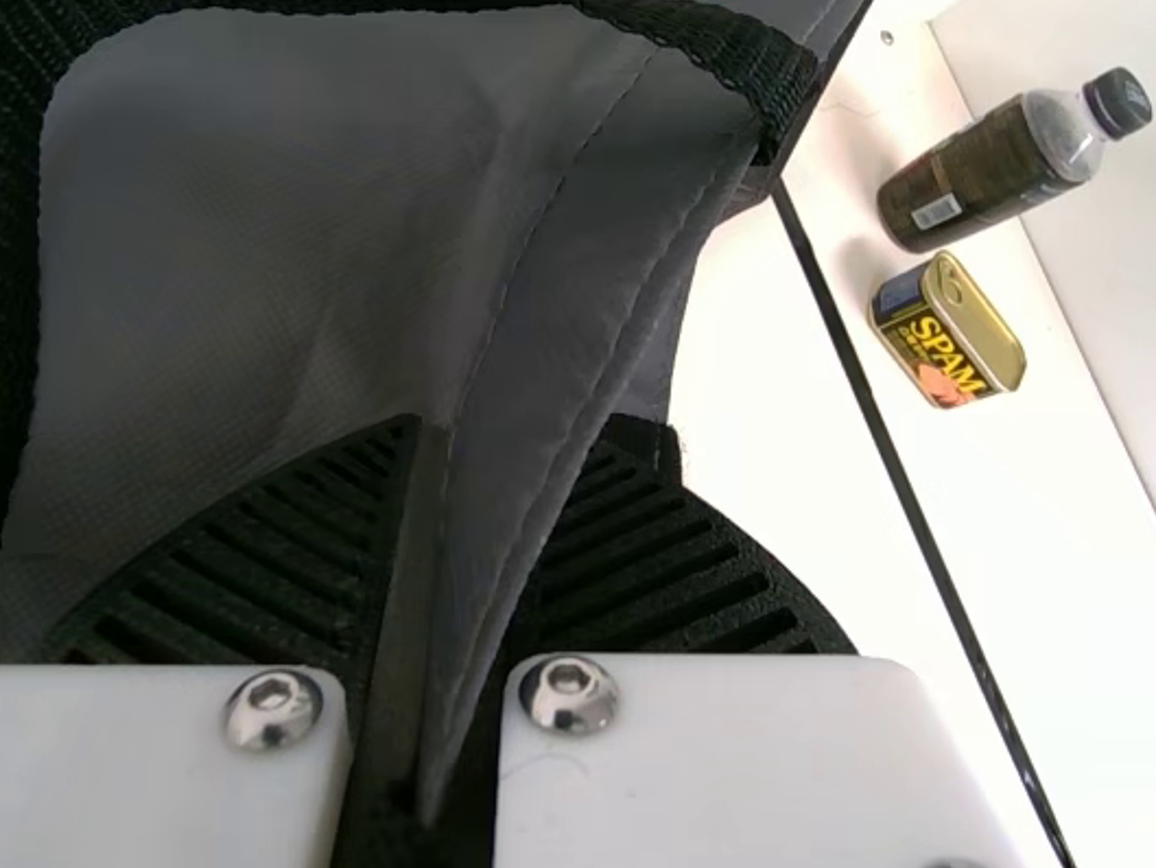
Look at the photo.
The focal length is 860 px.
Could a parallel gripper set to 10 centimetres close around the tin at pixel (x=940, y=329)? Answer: Yes
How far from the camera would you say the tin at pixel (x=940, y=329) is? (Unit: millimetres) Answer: About 524 millimetres
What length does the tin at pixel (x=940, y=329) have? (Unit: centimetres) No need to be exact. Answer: About 10 centimetres
